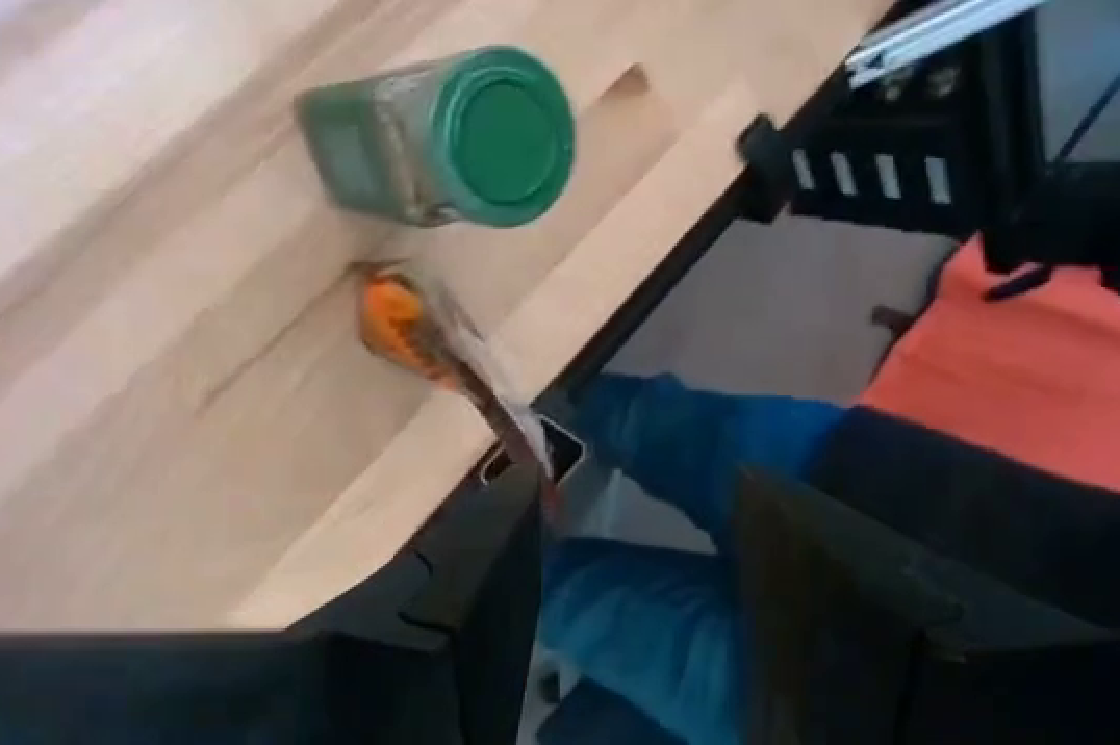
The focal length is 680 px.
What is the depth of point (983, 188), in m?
0.529
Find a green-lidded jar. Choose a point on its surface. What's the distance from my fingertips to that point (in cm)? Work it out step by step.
Where the fingertips would meet: at (628, 496), depth ~ 11.0 cm
Green-lidded jar: at (459, 130), depth ~ 16.6 cm
Ahead = object depth - fingertip depth = 16.6 - 11.0 = 5.6 cm
Right of the fingertips ~ -3.6 cm
Down from the fingertips ~ -8.0 cm
Distance = sqrt(ahead**2 + right**2 + down**2) = sqrt(5.6**2 + (-3.6)**2 + (-8.0)**2) = 10.4 cm
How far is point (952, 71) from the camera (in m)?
0.477
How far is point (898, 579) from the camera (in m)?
0.065
